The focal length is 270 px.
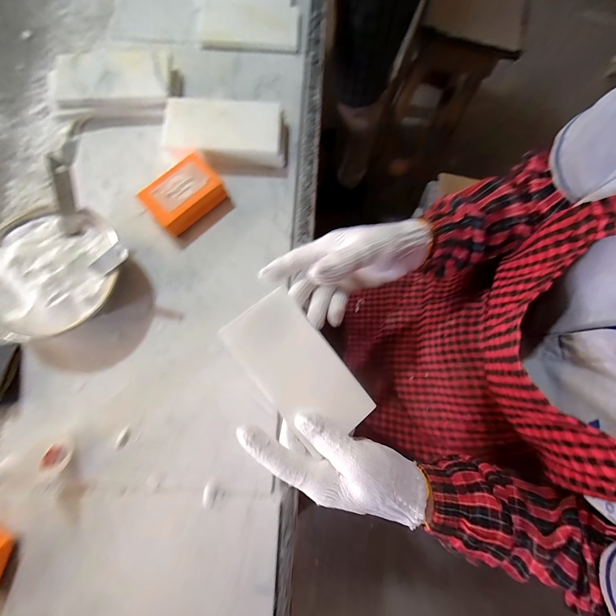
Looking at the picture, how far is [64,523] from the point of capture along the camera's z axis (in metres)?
0.281

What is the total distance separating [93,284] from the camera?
11.22 inches

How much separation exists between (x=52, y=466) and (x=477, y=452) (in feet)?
1.571

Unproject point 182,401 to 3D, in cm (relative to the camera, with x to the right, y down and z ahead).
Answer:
(-14.8, 11.0, 31.2)

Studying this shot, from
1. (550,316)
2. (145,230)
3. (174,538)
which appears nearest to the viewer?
(550,316)

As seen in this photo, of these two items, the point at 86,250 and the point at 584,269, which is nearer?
the point at 584,269

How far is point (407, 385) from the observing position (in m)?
0.393

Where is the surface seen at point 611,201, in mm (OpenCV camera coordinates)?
(203, -71, 178)

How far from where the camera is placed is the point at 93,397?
307mm

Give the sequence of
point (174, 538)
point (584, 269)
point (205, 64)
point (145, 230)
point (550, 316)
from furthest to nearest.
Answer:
1. point (205, 64)
2. point (145, 230)
3. point (174, 538)
4. point (550, 316)
5. point (584, 269)

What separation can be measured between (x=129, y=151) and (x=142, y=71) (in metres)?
0.108

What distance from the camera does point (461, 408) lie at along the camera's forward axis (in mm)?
339

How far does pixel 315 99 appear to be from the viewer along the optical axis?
0.412 metres

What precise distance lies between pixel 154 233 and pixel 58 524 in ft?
1.111

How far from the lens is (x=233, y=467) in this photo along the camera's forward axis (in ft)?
0.960

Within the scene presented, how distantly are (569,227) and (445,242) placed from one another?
0.097 metres

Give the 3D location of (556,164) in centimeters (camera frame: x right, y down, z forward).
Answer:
(24.5, -14.2, 26.2)

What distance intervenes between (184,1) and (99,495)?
2.345 feet

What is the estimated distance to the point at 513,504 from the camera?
0.797 feet

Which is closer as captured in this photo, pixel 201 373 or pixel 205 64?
pixel 201 373

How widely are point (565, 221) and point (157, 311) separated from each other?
40.9 centimetres

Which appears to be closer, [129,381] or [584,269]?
[584,269]

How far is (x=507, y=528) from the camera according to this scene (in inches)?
8.58
